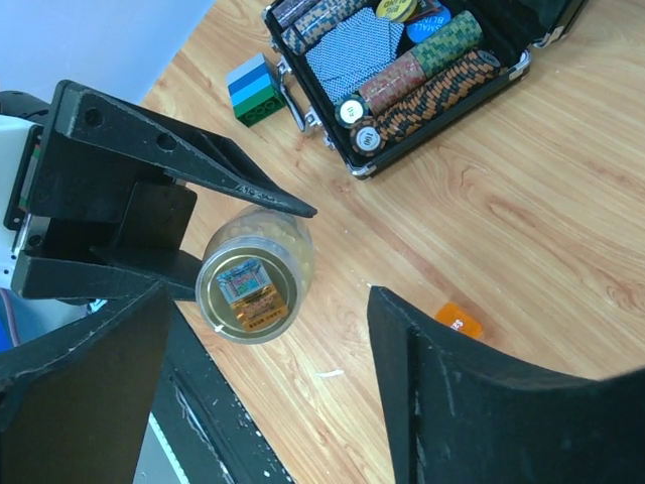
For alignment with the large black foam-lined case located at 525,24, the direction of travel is right.
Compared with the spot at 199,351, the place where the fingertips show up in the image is higher.
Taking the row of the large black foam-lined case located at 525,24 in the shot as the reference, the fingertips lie below it.
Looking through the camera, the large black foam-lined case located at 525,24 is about 16.4 inches away.
